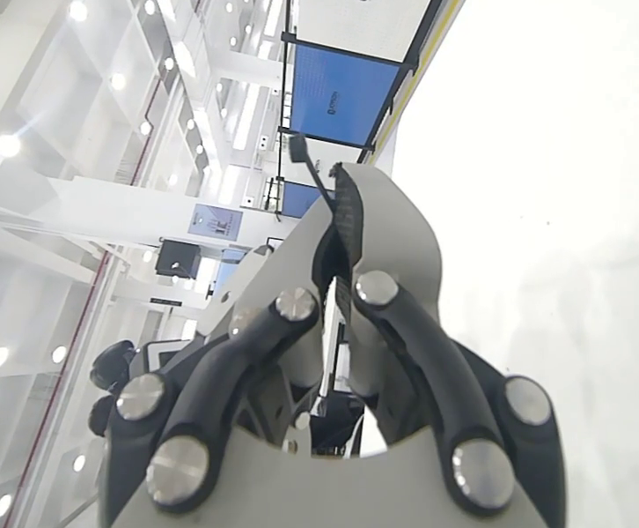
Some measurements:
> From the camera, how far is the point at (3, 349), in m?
5.9
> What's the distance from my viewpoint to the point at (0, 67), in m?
4.6
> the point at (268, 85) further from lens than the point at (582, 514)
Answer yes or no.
yes
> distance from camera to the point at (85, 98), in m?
5.8
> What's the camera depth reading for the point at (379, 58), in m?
2.7
